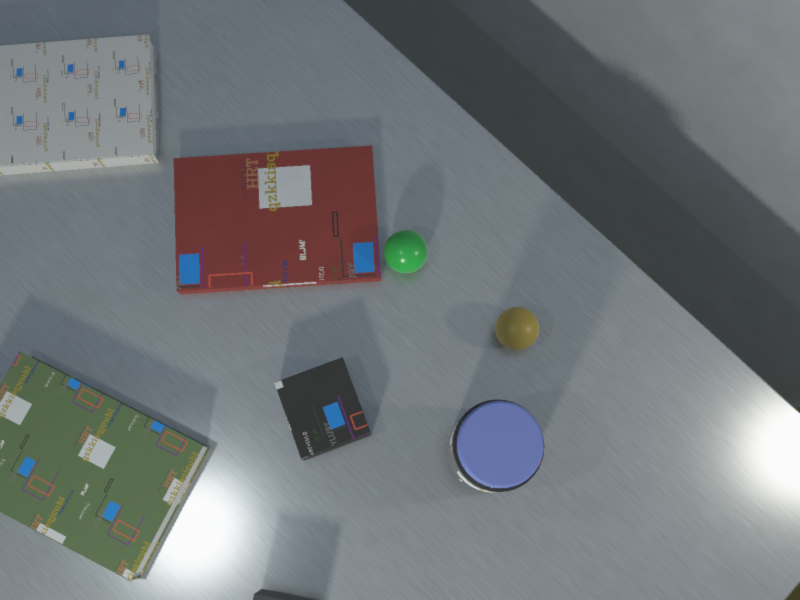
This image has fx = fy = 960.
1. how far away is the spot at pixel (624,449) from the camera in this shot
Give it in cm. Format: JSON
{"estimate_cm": 93.7}
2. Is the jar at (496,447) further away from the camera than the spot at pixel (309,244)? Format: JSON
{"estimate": false}
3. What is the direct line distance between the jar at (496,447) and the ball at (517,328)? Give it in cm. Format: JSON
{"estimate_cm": 14.1}
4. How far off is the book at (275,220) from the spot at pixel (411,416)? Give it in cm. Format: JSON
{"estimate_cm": 24.0}
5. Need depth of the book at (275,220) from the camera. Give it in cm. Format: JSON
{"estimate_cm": 96.7}
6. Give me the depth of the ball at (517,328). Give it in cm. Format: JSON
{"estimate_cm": 91.9}
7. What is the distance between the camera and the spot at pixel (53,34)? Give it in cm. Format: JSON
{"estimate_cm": 102.6}
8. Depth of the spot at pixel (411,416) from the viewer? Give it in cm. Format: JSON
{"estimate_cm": 94.3}
